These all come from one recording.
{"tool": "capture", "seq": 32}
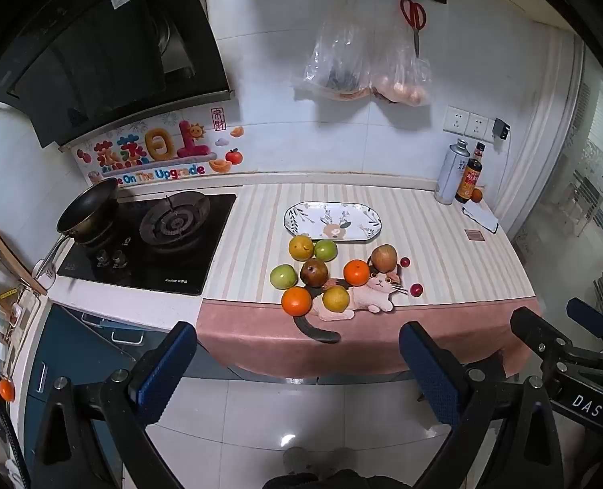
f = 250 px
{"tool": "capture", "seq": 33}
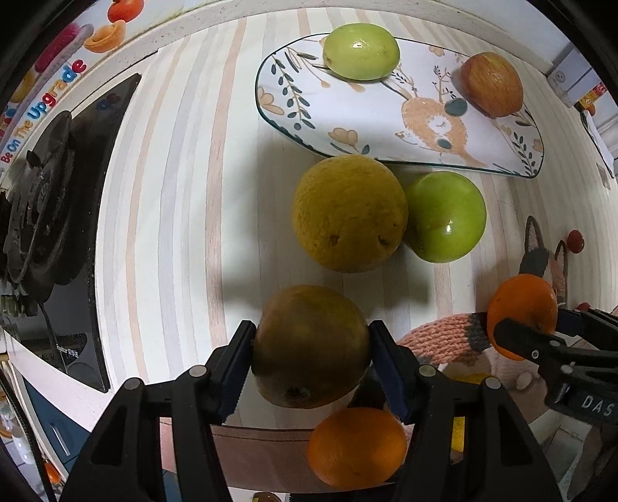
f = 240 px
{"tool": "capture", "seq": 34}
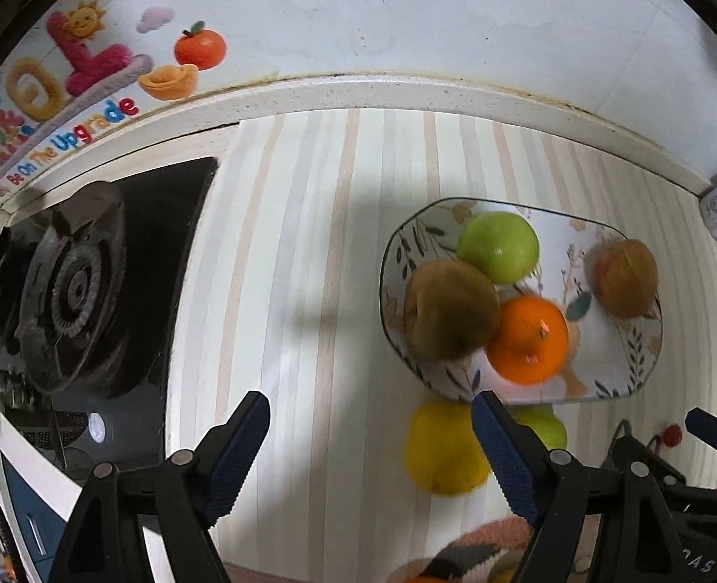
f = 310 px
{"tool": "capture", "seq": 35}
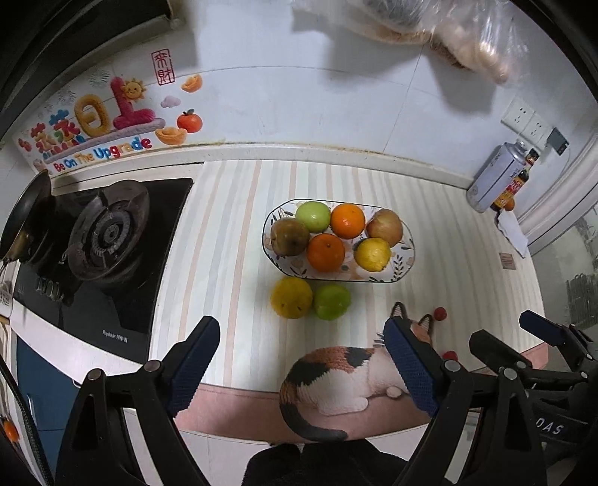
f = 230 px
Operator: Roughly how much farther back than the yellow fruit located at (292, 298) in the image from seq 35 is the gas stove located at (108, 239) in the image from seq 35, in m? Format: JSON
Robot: {"result_m": 0.057}
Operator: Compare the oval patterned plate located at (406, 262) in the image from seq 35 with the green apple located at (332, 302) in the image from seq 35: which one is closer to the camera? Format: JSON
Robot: {"result": "green apple"}
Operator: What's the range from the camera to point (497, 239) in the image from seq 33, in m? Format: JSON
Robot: {"result_m": 0.151}
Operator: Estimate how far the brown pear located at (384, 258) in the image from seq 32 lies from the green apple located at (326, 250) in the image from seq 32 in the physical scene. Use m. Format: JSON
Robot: {"result_m": 0.143}
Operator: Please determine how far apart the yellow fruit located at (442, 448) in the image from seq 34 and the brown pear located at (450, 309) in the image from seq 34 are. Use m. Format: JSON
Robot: {"result_m": 0.080}
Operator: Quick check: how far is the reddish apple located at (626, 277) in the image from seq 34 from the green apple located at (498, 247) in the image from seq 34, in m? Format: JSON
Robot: {"result_m": 0.117}
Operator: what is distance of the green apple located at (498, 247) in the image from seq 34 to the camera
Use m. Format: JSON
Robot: {"result_m": 0.187}
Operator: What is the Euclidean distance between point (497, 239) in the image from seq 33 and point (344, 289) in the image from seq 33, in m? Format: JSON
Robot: {"result_m": 0.137}
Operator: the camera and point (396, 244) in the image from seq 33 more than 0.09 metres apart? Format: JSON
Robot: {"result": true}
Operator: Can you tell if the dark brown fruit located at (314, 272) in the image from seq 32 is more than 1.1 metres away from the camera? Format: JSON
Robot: {"result": false}
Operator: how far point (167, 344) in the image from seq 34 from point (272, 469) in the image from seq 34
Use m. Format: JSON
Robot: {"result_m": 0.144}
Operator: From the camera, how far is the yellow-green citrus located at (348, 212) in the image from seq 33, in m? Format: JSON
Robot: {"result_m": 0.098}
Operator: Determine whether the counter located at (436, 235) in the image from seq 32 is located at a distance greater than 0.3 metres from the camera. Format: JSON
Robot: {"result": true}
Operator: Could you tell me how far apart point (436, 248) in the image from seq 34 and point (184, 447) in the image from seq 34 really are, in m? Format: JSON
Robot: {"result_m": 0.276}
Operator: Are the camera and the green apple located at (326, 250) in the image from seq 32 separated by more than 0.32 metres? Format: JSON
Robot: {"result": true}
